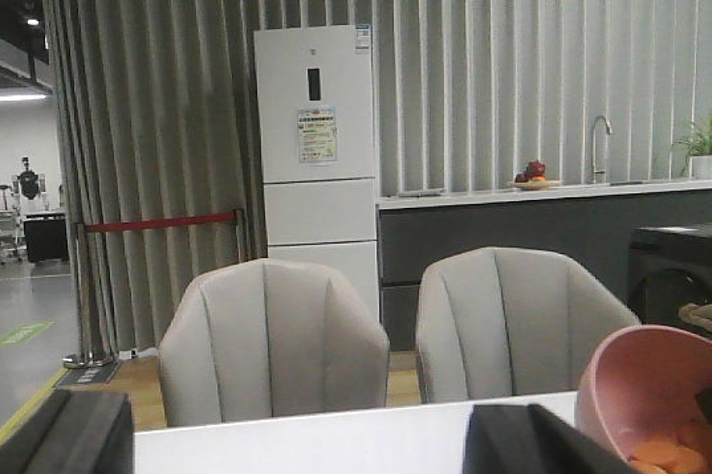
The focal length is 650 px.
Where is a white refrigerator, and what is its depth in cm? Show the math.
Location: (317, 147)
Edge pixels: (264, 174), (374, 170)
Span in the image = √((374 − 264)² + (174 − 170)²) = 110 px
Real span ≈ 55.5 cm
Distance = focal length × real span / span in the image = 650 × 55.5 / 110 = 328.0 cm
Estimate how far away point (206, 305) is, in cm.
139.2
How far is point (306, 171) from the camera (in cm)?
328.1
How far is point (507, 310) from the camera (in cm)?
145.9
